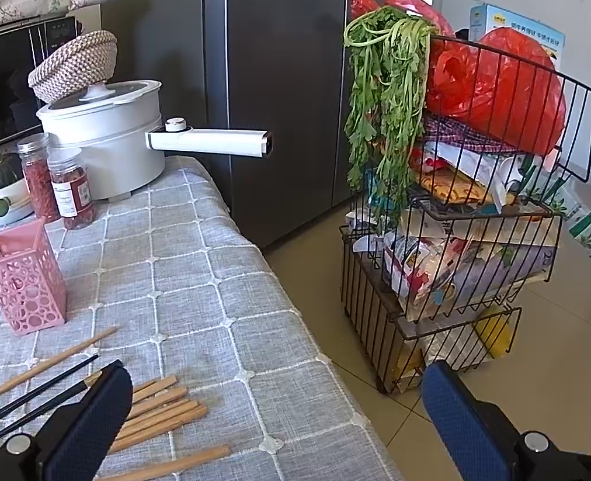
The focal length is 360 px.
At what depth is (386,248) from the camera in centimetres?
52.4

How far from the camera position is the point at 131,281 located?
1.315 ft

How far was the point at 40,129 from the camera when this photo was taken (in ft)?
2.106

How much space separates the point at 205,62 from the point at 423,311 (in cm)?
61.3

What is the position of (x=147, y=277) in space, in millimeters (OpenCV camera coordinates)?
(-178, 43, 406)

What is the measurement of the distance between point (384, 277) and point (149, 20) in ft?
2.611

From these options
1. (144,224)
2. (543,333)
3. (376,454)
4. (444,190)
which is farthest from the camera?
(543,333)

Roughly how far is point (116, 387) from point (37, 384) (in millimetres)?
279

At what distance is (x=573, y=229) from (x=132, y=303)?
0.609 m

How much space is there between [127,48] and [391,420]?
1.103 meters

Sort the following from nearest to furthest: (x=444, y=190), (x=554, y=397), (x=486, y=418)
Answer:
(x=486, y=418) → (x=444, y=190) → (x=554, y=397)

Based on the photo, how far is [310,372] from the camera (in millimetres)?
299

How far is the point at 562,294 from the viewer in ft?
2.911

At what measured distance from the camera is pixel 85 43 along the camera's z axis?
0.458 metres

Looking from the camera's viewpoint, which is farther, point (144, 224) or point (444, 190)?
point (144, 224)

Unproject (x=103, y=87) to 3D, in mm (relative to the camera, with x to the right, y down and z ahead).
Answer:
(-337, -279, 535)

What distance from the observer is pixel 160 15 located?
0.679 m

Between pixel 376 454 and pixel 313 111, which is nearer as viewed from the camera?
pixel 376 454

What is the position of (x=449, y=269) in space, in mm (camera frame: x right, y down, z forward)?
(206, 36, 447)

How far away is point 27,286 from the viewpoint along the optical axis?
29.2cm

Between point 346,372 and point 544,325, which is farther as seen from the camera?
point 544,325

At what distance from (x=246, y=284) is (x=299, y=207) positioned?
632 millimetres

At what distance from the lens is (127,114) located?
0.508 metres
